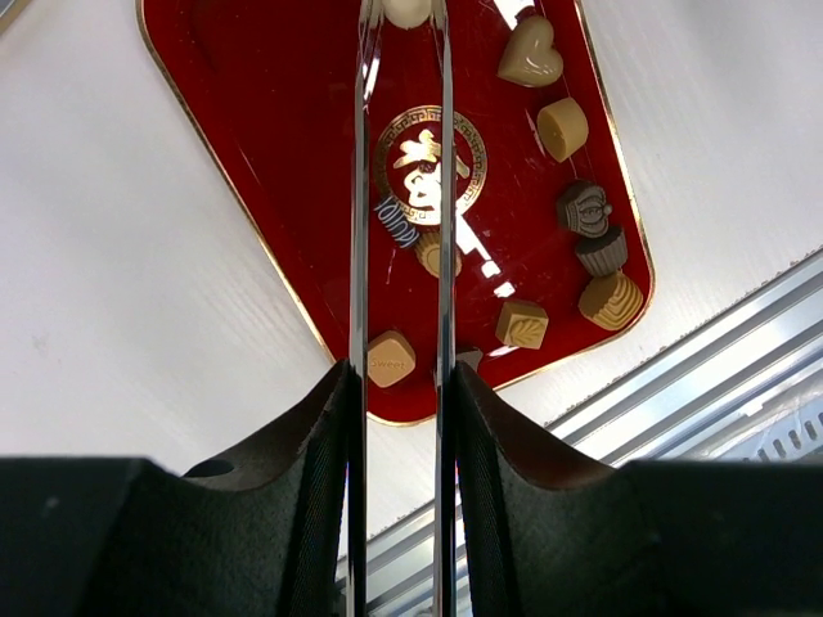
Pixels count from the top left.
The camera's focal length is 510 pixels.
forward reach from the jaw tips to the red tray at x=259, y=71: 15cm
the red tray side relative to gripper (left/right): Left
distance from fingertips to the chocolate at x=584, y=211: 14cm
